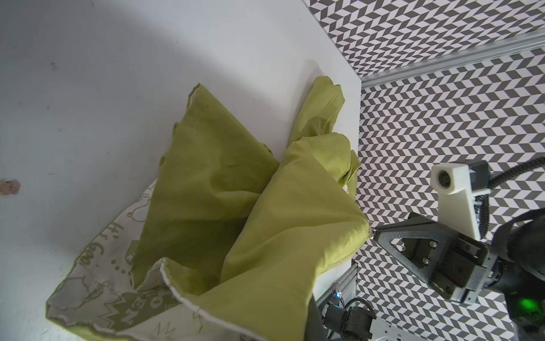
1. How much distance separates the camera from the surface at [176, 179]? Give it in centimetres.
Roughly 19.7 cm.
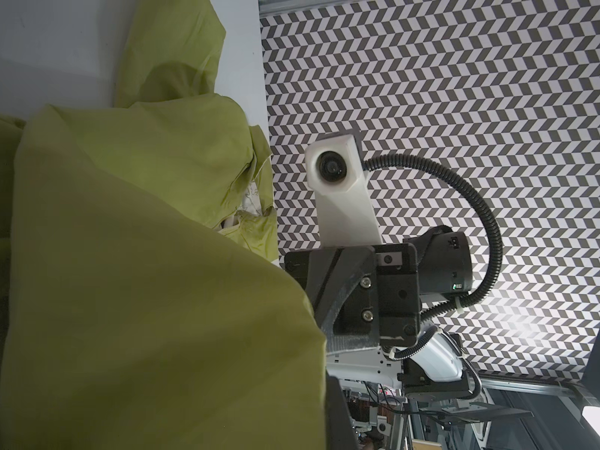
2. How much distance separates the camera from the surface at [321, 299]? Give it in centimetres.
Roughly 13.2 cm.
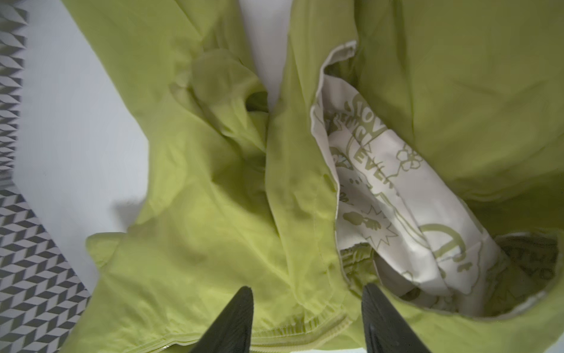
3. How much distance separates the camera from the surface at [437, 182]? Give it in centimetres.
Roughly 11.0 cm.
